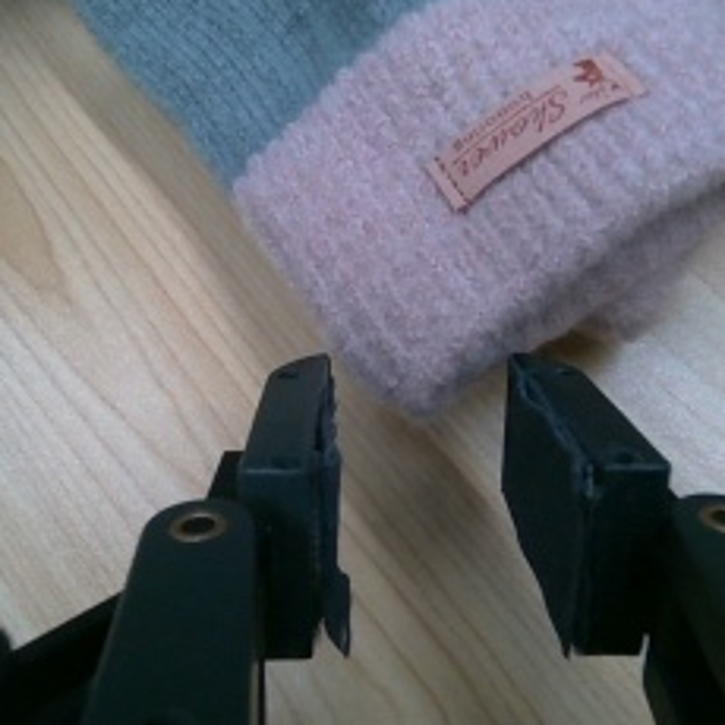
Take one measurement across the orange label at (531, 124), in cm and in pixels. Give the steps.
Actual size: about 3.1 cm
Endpoints: (440, 185), (622, 66)
Size in pixels = sqrt((622 - 440)^2 + (185 - 66)^2) = 217 px
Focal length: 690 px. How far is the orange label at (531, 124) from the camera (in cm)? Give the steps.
Depth = focal length * actual size / size in pixels = 690 * 3.1 / 217 = 9.9 cm
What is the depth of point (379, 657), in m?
0.11
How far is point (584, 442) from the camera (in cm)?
7.3
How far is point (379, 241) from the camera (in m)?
0.11
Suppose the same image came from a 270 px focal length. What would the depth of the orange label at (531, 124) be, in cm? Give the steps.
Depth = focal length * actual size / size in pixels = 270 * 3.1 / 217 = 3.9 cm
